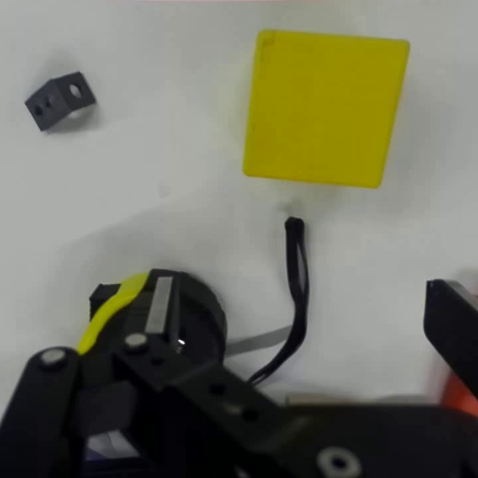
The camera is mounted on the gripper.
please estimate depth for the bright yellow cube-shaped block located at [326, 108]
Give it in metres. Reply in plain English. In this image, the depth of the bright yellow cube-shaped block located at [326, 108] is roughly 0.154 m.
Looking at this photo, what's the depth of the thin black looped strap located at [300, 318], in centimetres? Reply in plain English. The camera sees the thin black looped strap located at [300, 318] at a depth of 22.9 cm.
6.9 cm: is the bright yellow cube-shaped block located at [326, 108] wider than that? nope
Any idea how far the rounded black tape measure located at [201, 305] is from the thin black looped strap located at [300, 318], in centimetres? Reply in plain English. The real-world distance between the rounded black tape measure located at [201, 305] and the thin black looped strap located at [300, 318] is approximately 5.2 cm.
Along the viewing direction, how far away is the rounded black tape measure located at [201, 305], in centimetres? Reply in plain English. The rounded black tape measure located at [201, 305] sits 21.4 cm from the camera.
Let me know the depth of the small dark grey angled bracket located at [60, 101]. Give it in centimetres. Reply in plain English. The small dark grey angled bracket located at [60, 101] has a depth from the camera of 19.8 cm.
